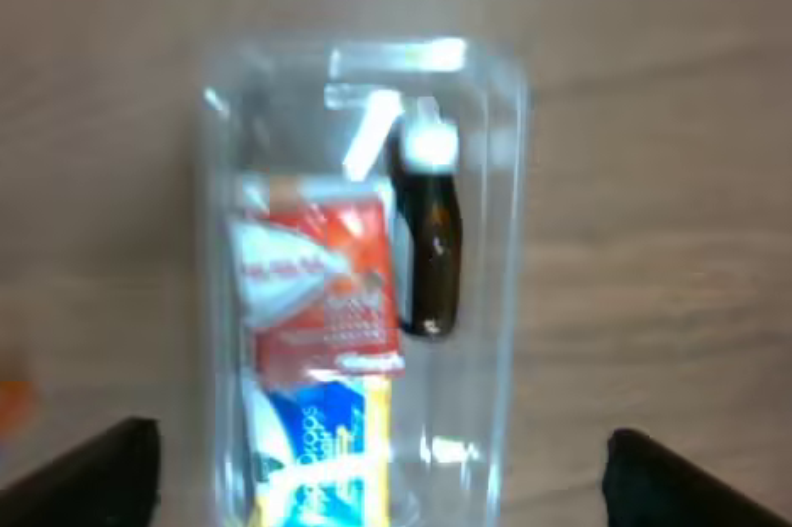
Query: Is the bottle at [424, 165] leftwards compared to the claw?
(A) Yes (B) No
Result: (B) No
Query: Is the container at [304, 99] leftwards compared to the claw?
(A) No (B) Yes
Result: (B) Yes
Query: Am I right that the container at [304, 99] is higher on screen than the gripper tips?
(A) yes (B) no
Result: (A) yes
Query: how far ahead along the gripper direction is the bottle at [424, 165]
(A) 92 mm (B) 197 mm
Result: (B) 197 mm
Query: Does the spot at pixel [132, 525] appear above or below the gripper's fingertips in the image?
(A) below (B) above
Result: (A) below
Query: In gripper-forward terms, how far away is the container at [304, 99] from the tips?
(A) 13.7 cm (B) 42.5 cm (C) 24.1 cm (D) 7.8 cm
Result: (C) 24.1 cm
